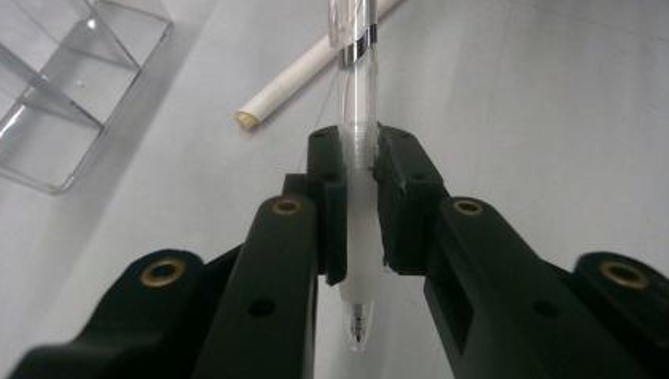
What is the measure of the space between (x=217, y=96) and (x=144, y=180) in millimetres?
63

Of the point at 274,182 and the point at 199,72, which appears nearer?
the point at 274,182

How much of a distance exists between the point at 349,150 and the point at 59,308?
0.543 ft

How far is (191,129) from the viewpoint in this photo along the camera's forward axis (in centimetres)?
19.5

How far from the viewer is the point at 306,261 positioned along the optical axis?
0.064 metres

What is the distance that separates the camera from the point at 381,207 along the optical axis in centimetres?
9.5

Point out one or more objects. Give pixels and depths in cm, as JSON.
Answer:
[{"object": "pen", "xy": [357, 101], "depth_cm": 9.1}]

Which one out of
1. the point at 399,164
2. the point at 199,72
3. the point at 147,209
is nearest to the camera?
the point at 399,164

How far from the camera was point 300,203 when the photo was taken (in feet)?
0.268

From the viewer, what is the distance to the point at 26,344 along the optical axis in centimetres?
15.8

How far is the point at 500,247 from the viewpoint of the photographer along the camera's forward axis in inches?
2.66

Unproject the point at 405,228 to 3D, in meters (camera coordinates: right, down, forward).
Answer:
(0.017, 0.009, 0.084)

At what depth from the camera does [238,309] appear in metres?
0.055

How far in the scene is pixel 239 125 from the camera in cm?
19.6

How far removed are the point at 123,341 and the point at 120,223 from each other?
0.150 metres

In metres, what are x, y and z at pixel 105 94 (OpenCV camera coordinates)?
(-0.133, -0.055, 0.200)

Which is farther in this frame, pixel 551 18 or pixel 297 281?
pixel 551 18

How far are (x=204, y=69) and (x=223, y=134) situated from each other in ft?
0.155
